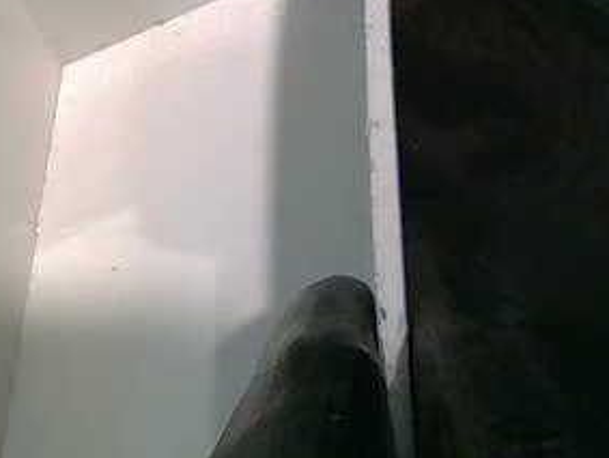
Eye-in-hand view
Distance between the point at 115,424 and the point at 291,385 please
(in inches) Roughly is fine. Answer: 3 in
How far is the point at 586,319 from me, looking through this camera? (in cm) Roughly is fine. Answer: 12 cm
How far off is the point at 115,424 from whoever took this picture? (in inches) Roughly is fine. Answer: 5 in
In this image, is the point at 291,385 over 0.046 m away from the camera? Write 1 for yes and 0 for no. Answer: 1
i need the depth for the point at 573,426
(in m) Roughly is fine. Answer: 0.07 m
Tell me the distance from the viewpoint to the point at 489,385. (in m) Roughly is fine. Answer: 0.07 m
